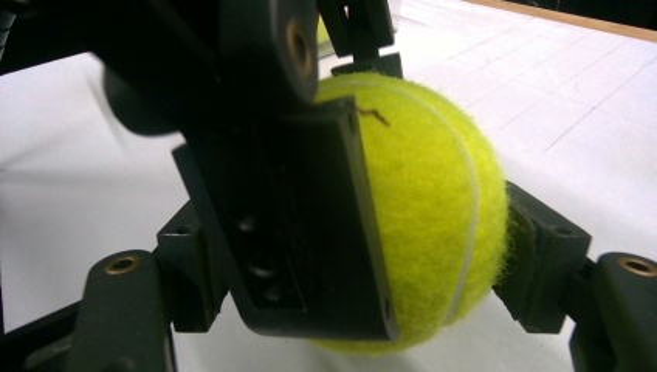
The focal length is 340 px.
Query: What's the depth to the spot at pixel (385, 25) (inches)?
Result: 4.1 in
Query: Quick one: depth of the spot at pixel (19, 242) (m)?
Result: 0.167 m
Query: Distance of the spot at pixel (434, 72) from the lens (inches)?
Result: 11.0 in
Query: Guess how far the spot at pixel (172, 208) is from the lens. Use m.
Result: 0.180 m
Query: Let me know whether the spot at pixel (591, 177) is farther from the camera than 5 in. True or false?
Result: true
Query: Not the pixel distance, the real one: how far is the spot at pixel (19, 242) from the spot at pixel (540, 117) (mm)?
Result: 314 mm
